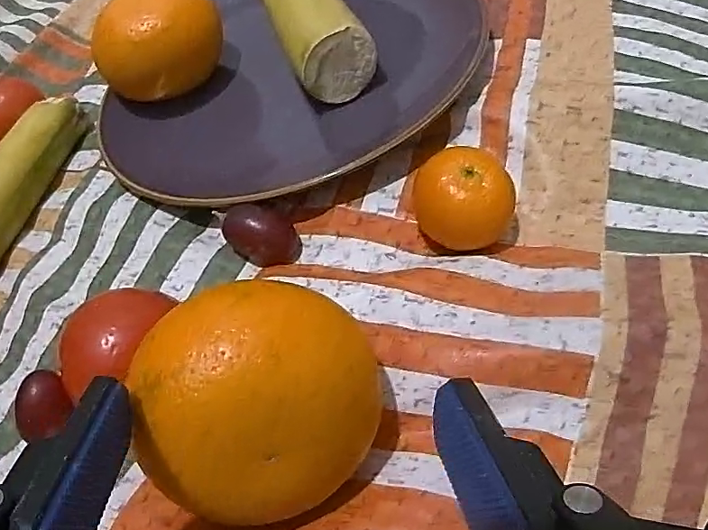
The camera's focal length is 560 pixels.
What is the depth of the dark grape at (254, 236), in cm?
20.2
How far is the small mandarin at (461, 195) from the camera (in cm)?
17.8
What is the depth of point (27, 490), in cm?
7.6
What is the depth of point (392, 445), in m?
0.14
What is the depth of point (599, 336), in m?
0.13
